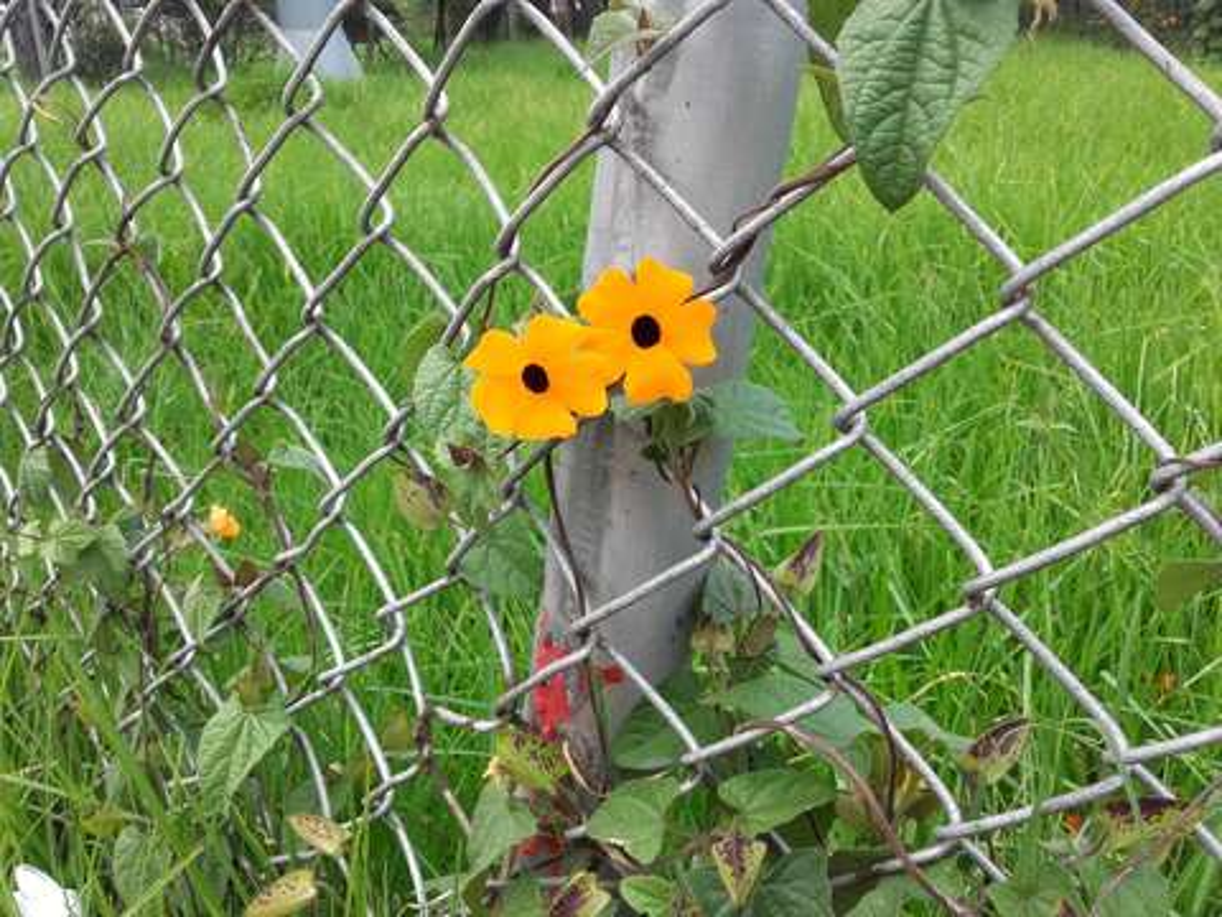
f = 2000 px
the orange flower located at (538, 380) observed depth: 0.575 m.
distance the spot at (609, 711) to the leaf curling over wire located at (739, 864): 0.084 m.
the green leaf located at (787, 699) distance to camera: 0.625 m.
